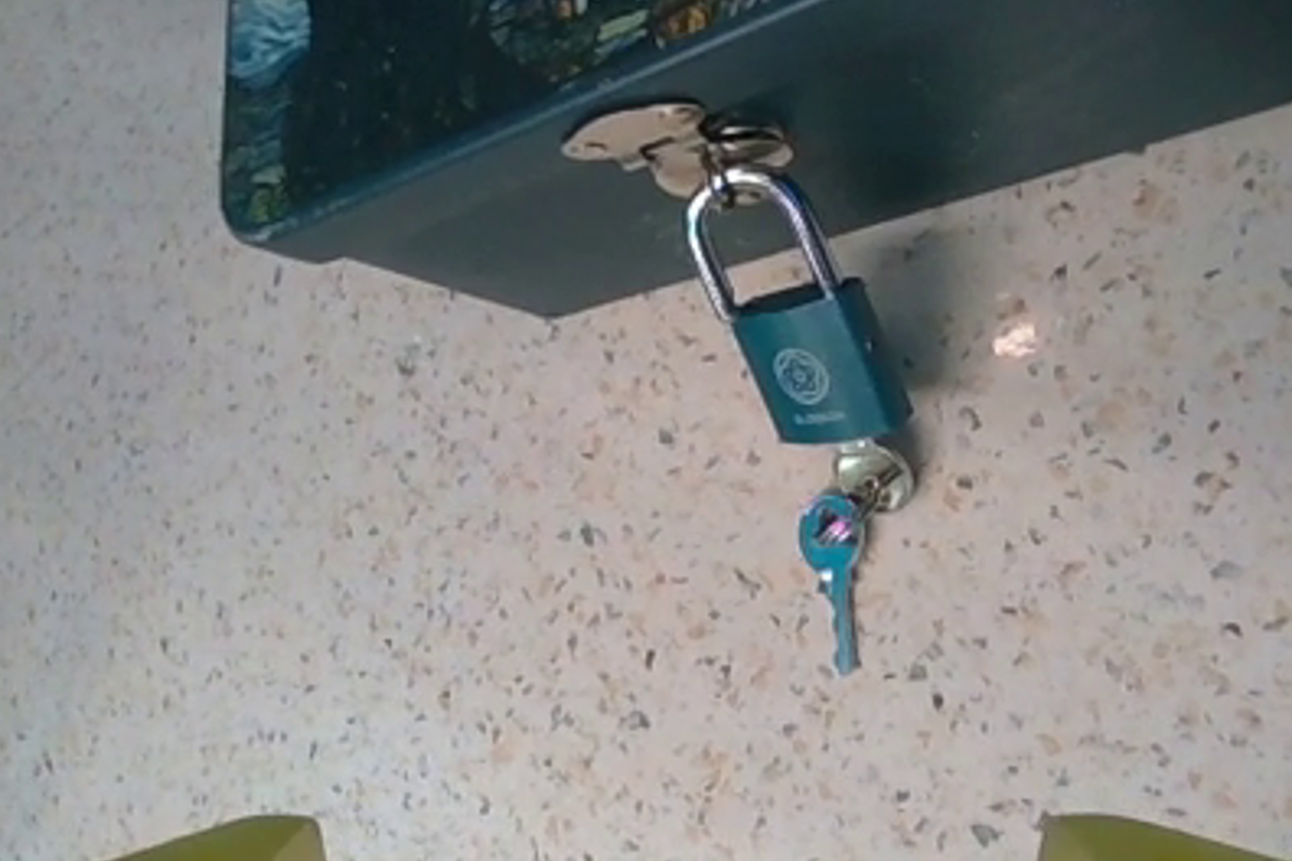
Query: vertically in the picture, does the key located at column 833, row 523 go down or up to reach the padlock?
Result: up
Query: Is the padlock narrow enough for a 2 inches grip? True or false?
Result: true
